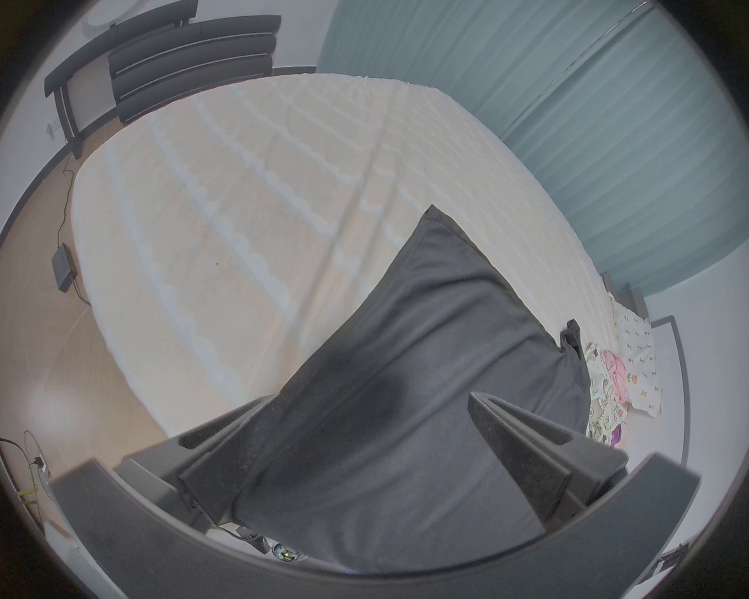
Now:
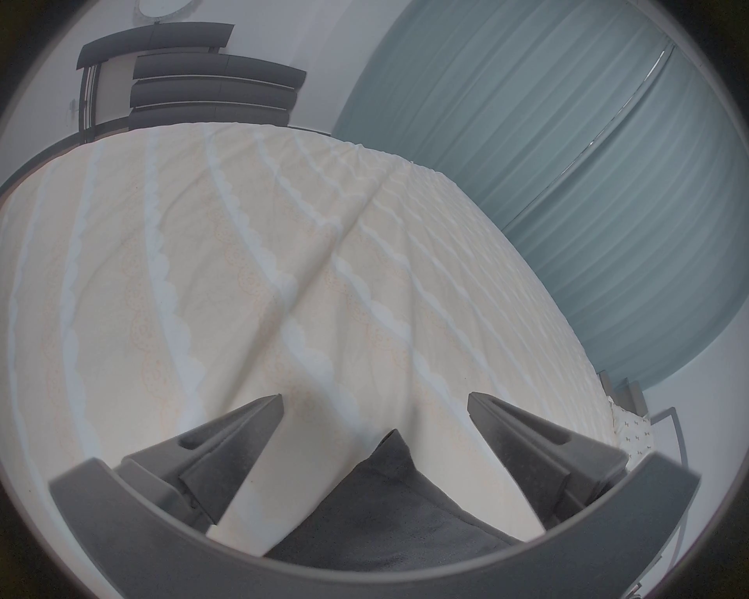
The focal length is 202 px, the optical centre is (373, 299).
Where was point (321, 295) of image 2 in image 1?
[384, 156]
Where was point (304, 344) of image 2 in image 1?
[384, 171]
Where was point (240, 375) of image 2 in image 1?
[365, 178]
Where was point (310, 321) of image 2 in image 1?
[384, 165]
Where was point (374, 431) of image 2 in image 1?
[420, 203]
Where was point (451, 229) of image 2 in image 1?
[448, 131]
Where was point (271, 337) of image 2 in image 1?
[371, 168]
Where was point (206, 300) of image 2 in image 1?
[338, 157]
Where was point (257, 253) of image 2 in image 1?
[348, 141]
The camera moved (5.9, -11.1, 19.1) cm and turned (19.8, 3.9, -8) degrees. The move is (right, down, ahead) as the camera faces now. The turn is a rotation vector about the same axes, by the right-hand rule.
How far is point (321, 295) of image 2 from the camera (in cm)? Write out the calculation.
In image 1: (384, 156)
Lens distortion: too large to triangulate
Estimated depth ≈ 15.0 cm
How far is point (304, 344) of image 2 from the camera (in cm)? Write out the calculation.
In image 1: (384, 171)
Lens distortion: too large to triangulate
Estimated depth ≈ 12.2 cm
